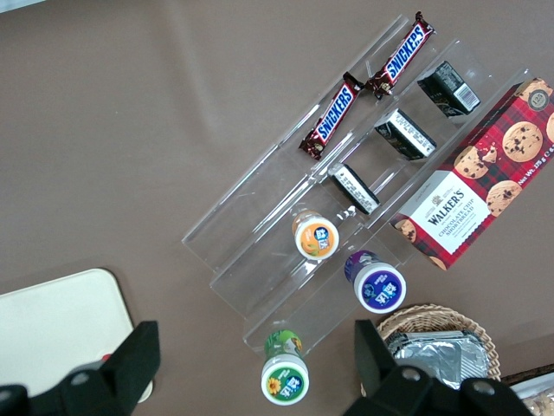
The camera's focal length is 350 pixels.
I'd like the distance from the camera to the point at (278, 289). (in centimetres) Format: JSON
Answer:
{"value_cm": 58.9}
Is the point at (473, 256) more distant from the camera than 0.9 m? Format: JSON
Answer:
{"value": false}
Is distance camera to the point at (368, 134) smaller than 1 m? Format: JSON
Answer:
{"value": true}
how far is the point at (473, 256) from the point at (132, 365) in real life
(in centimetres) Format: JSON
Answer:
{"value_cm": 62.5}
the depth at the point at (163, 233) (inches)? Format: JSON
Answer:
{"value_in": 22.9}
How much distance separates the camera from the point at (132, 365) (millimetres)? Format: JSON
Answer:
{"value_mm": 115}
